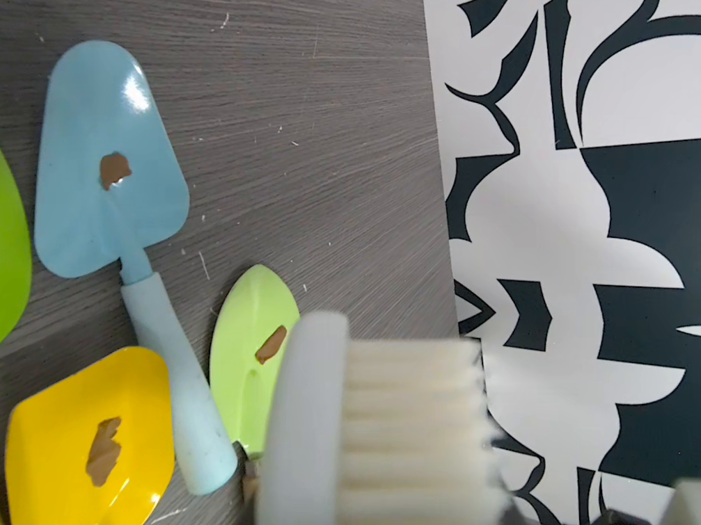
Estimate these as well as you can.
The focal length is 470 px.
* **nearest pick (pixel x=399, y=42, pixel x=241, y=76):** pixel x=241, y=76
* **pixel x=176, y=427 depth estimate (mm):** 229
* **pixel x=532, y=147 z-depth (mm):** 566
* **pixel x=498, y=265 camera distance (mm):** 639
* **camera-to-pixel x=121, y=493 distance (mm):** 226
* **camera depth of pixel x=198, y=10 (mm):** 249
